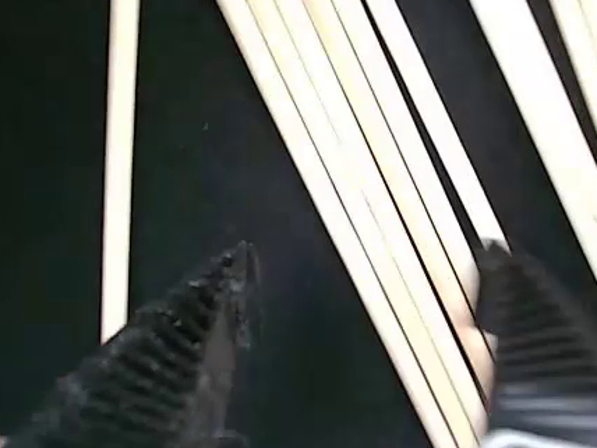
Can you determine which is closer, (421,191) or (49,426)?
(49,426)

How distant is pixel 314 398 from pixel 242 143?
0.07 metres

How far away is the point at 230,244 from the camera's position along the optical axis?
6.25 inches

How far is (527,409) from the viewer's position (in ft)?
0.28

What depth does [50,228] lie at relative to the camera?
0.15 meters

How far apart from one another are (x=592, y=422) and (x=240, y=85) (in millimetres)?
99

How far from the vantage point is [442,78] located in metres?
0.15

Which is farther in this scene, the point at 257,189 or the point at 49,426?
the point at 257,189

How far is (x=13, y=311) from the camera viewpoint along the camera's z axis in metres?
0.16

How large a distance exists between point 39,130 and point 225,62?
0.04 metres

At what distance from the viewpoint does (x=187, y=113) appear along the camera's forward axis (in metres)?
0.15

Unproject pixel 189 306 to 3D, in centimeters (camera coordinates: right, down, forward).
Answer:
(-1.9, 1.4, 11.3)

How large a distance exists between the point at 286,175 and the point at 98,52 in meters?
0.05

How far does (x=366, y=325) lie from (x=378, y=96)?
61 mm

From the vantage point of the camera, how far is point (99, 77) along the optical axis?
14.2 centimetres

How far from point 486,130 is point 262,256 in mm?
63

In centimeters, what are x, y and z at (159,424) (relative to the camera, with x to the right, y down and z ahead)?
(-1.9, 2.8, 9.0)

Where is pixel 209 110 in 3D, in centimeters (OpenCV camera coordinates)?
(-2.1, -2.6, 14.7)

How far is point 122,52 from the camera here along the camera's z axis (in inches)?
5.52

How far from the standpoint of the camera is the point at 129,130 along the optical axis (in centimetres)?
14.7

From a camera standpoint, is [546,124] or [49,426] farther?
[546,124]
